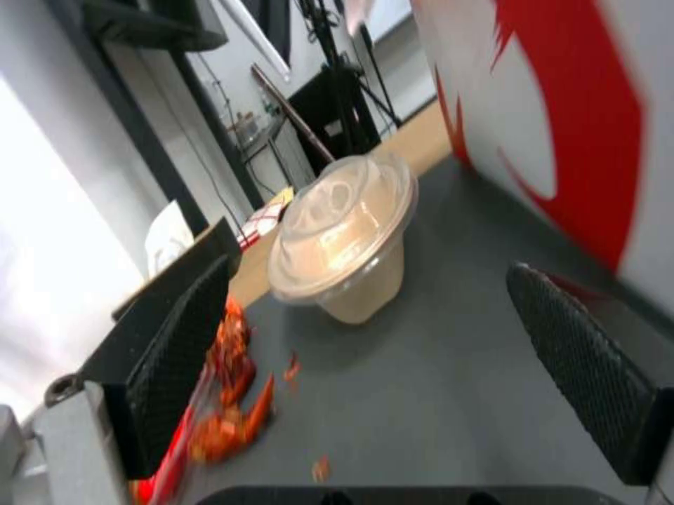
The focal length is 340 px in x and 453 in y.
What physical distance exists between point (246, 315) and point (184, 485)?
0.696 feet

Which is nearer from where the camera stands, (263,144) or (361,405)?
(361,405)

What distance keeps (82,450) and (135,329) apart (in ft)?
0.087

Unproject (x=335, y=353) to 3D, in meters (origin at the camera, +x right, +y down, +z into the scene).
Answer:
(-0.002, 0.068, 0.317)

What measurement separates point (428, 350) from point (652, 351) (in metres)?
0.189

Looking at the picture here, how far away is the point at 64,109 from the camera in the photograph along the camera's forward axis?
666mm

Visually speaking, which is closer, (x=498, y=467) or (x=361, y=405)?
(x=498, y=467)

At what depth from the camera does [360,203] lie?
1.037 ft

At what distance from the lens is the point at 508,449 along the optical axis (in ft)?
0.576

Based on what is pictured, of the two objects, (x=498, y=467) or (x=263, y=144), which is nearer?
(x=498, y=467)

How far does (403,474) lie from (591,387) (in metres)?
0.133

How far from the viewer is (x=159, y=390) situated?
0.079m

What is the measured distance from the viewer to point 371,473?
0.679 feet

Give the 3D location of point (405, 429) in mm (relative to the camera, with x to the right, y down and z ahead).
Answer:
(43, 84, 218)

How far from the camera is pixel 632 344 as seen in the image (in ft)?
0.252

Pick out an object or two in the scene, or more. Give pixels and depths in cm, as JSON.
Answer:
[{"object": "beige lidded bowl", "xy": [342, 243], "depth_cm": 30.3}]

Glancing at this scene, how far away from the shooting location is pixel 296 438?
0.846 ft

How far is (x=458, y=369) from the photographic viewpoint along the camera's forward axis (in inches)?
9.07
